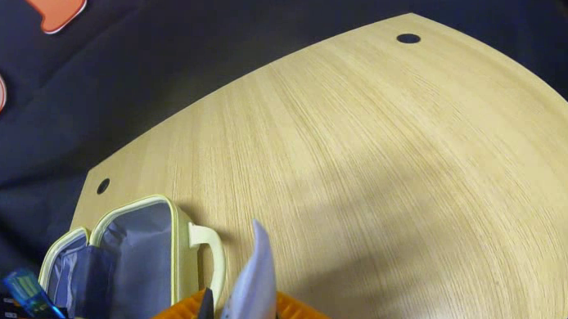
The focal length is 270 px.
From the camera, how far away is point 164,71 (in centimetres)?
50.7

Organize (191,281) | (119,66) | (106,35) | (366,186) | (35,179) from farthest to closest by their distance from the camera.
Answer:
(35,179) > (119,66) > (106,35) > (366,186) > (191,281)

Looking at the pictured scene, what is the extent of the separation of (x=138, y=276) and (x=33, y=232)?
659 mm

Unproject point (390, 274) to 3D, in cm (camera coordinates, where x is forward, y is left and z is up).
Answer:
(24.4, -12.3, -13.5)

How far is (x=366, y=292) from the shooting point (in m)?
0.241

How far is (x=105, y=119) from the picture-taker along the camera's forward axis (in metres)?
0.539

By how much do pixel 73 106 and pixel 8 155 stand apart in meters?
0.321

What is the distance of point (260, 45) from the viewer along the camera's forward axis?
53.6 cm

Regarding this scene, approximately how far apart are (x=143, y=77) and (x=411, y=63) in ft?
1.807

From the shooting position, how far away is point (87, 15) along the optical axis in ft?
1.062

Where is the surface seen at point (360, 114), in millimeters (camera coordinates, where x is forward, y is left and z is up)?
(400, -123, 82)

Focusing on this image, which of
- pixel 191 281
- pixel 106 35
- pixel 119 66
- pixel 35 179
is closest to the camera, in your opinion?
pixel 191 281

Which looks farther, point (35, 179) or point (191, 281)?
point (35, 179)

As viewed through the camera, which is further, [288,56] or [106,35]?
[288,56]

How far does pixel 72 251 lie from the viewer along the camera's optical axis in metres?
0.385

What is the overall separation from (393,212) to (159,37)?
53.2 centimetres

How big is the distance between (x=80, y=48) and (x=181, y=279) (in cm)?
52.7

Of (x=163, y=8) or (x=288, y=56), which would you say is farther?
(x=288, y=56)

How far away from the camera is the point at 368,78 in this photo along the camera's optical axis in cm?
44.3

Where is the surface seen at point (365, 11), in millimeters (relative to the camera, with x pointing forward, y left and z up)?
(512, -214, 399)

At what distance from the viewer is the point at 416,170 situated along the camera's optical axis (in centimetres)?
30.8

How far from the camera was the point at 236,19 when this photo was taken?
46.1cm

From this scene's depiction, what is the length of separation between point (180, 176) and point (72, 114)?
351 millimetres
